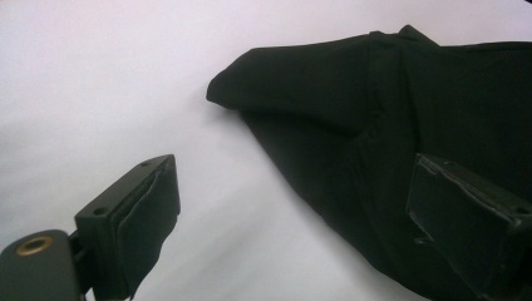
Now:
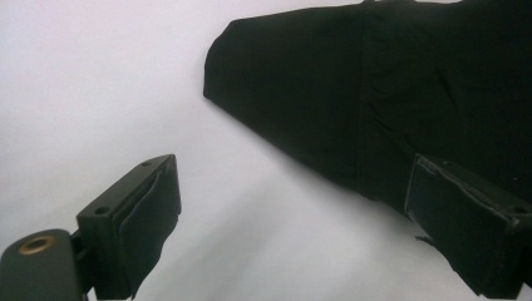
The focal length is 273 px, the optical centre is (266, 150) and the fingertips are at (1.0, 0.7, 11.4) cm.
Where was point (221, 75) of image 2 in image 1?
[228, 92]
